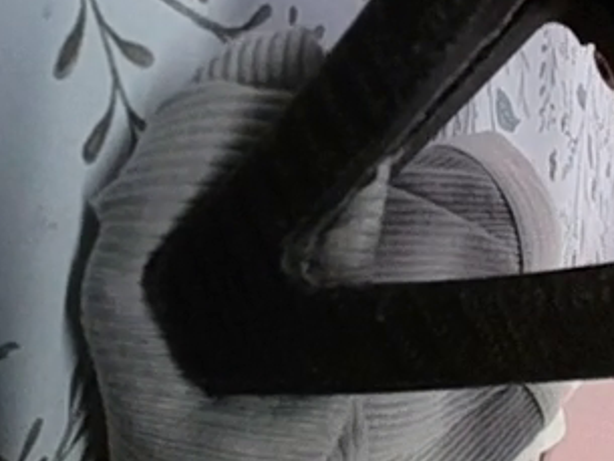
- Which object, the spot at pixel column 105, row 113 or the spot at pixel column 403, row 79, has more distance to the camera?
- The spot at pixel column 105, row 113.
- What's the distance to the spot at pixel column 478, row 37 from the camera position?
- 6.3 centimeters.
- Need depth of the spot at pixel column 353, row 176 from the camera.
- 6.5 centimeters.
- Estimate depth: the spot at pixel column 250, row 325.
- 6.9 centimeters.
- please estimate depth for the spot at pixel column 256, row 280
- 6.8 centimeters.
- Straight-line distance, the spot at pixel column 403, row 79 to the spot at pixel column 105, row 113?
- 4.2 centimeters.
